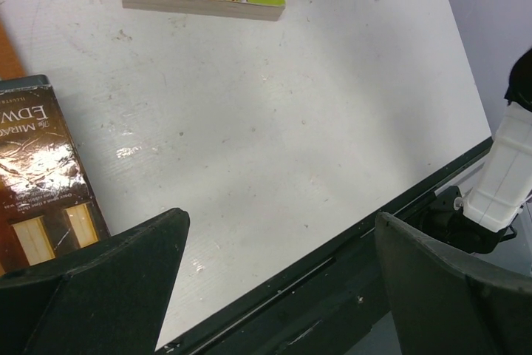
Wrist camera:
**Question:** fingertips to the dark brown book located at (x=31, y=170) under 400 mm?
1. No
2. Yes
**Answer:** 2

